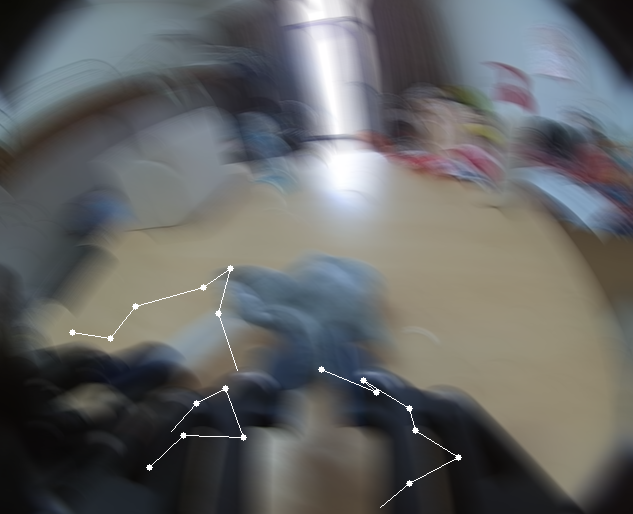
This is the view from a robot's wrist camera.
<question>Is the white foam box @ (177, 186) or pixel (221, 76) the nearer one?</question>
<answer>Closer: the white foam box @ (177, 186)</answer>
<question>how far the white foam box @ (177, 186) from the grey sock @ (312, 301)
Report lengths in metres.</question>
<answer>About 0.292 m apart.</answer>
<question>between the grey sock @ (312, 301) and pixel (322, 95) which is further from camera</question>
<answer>Pixel (322, 95) sits farther back.</answer>
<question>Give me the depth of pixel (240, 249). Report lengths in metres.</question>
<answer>Looks like 0.272 m.</answer>
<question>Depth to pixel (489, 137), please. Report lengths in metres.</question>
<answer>Pixel (489, 137) sits about 0.540 m away.</answer>
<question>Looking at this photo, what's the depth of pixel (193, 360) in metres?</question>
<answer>0.132 m from the camera.</answer>
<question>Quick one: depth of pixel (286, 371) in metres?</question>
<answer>That's 0.083 m.</answer>
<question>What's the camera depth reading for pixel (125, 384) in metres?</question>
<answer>It's about 0.094 m away.</answer>
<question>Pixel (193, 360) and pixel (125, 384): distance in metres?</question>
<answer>About 0.050 m, straight-line.</answer>
